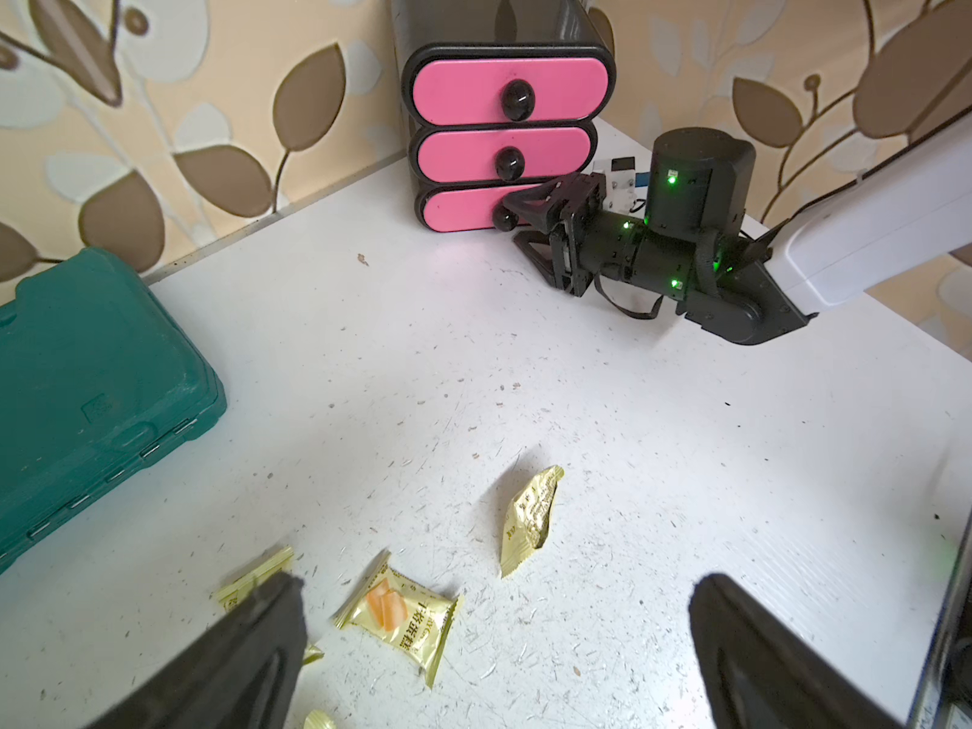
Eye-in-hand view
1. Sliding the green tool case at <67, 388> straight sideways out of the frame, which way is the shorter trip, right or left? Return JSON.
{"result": "left"}
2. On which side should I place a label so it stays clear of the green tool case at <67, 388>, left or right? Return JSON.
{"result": "right"}
